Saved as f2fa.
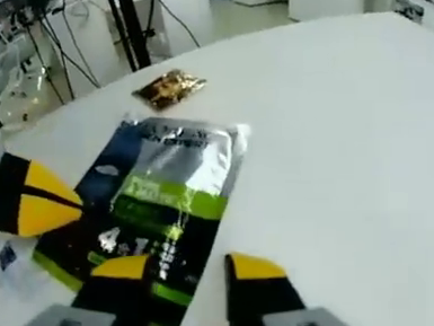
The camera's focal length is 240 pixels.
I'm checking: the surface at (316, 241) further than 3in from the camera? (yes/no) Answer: yes
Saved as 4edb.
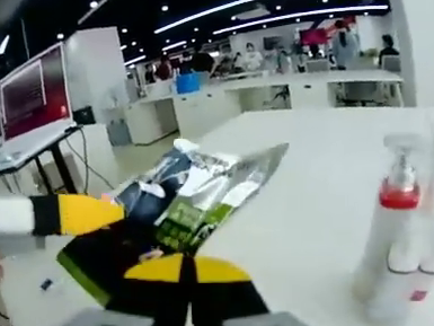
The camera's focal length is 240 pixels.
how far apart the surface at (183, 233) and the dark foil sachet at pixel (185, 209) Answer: 0.7in
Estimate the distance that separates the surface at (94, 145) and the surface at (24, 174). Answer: 28.2in
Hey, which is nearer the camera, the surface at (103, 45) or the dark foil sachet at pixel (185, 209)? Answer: the dark foil sachet at pixel (185, 209)
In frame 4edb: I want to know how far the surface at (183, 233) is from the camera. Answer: 6.1in
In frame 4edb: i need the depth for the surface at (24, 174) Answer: 51.4in
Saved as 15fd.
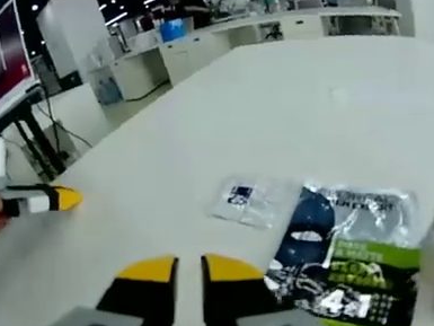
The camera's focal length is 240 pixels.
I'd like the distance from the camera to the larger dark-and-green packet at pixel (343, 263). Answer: 5.7in
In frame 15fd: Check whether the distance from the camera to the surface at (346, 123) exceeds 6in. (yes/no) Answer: yes
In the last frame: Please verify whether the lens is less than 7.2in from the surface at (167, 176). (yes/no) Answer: no
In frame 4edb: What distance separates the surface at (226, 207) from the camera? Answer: 6.0in
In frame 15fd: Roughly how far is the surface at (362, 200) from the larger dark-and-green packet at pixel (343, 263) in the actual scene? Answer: 2.7in
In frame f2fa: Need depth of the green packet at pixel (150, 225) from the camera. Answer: 5.6in
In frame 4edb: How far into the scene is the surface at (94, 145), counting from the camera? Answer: 74.9in
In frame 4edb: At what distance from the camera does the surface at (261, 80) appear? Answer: 110.0in
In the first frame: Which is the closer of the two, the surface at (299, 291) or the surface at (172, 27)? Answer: the surface at (299, 291)
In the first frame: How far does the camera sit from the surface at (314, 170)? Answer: 6.3in
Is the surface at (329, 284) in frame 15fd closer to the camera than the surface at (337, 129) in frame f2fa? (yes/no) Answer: yes
